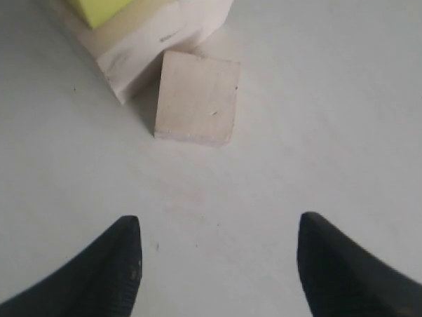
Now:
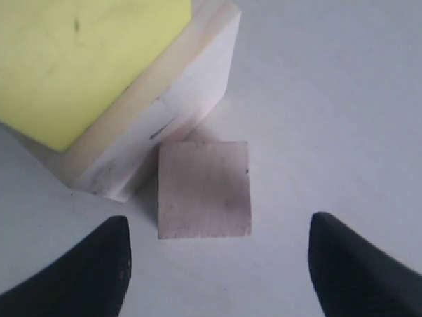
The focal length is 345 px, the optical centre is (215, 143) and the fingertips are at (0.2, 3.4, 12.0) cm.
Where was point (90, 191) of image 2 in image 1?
[106, 74]
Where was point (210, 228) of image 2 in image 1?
[198, 130]
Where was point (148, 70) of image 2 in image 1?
out of view
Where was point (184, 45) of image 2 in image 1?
out of view
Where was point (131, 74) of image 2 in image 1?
out of view
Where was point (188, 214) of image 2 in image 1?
[182, 115]
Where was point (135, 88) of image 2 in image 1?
out of view
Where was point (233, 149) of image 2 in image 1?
[227, 67]
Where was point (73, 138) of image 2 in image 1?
[106, 18]
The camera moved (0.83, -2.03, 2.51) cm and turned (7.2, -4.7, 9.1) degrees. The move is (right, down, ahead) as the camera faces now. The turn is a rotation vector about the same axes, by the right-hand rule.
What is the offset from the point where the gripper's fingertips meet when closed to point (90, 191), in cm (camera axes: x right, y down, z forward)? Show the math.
Same point in image 1: (106, 74)
Lens distortion: small
Without the rotation = (106, 74) rotated by (-7.2, 4.7, -9.1) degrees = (132, 134)
Parallax in y = 134 − 191 = -57 px
Pixels from centre = 134 − 143 = -9 px
Depth = (focal length × move down − pixels from centre × move ahead) / parallax = (345 × (-2.03) − (-9) × 2.51) / (-57) = (-700.35 − (-22.59)) / (-57) = -677.76 / (-57) = 11.9 cm
Right of the camera = (x − centre x) × depth / focal length = (90 − 215) × 11.9 / 345 = -4.3 cm
Down from the camera = (y − centre y) × depth / focal length = (191 − 143) × 11.9 / 345 = 1.7 cm
Offset = (right, down, depth) − fingertips = (-4.3, 1.7, 11.9) − (0.2, 3.4, 12.0) = (-4.5, -1.7, -0.1) cm
Would the fingertips close on that exact spot? maybe
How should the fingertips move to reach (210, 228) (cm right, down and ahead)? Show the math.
Same point in image 1: (198, 130)
Lens distortion: small
Without the rotation = (198, 130) rotated by (-7.2, 4.7, -9.1) degrees = (228, 174)
Parallax in y = 174 − 228 = -54 px
Pixels from centre = 174 − 143 = 31 px
Depth = (focal length × move down − pixels from centre × move ahead) / parallax = (345 × (-2.03) − 31 × 2.51) / (-54) = (-700.35 − 77.81) / (-54) = -778.16 / (-54) = 14.4 cm
Right of the camera = (x − centre x) × depth / focal length = (210 − 215) × 14.4 / 345 = -0.2 cm
Down from the camera = (y − centre y) × depth / focal length = (228 − 143) × 14.4 / 345 = 3.5 cm
Offset = (right, down, depth) − fingertips = (-0.2, 3.5, 14.4) − (0.2, 3.4, 12.0) = (-0.4, 0.1, 2.4) cm
Would the fingertips close on that exact spot? no
